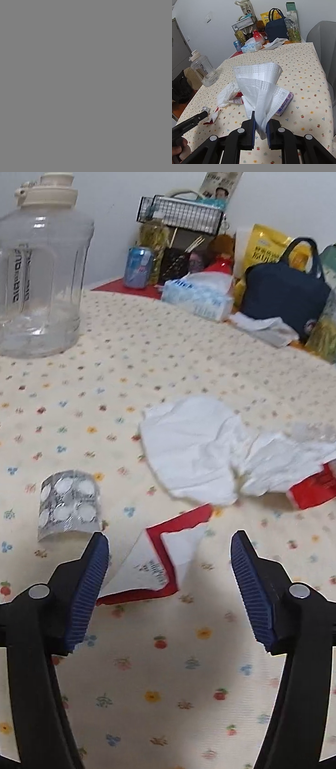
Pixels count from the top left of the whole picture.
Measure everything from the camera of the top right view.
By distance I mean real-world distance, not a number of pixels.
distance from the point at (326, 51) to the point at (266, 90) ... 69.0 cm
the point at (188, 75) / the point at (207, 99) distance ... 47.1 cm
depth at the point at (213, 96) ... 39.1 cm
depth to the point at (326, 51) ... 48.5 cm
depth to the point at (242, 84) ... 13.1 cm
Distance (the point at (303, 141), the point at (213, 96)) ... 40.7 cm
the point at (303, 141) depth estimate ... 5.5 cm
